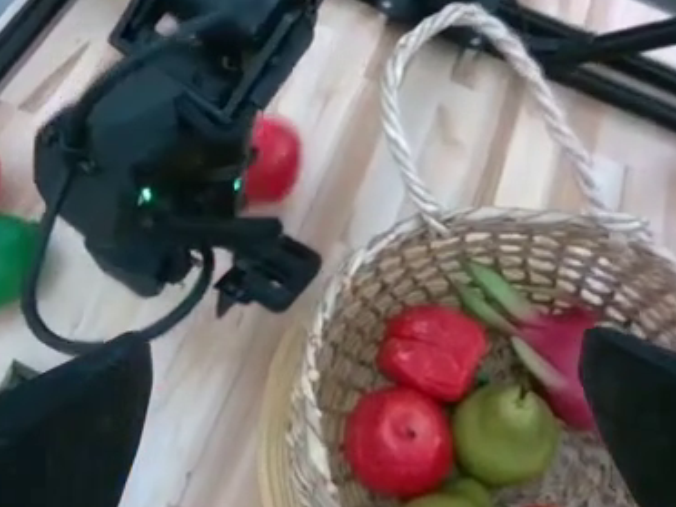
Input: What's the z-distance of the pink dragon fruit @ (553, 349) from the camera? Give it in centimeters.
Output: 44 cm
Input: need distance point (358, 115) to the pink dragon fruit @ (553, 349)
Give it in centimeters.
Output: 31 cm
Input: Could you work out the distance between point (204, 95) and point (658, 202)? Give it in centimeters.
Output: 55 cm
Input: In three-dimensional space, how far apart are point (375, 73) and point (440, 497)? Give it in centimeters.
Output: 43 cm
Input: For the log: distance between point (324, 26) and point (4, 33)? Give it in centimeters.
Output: 33 cm
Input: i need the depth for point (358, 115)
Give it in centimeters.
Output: 61 cm
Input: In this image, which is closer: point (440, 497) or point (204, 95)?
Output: point (204, 95)
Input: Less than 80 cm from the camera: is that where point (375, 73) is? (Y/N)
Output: Y
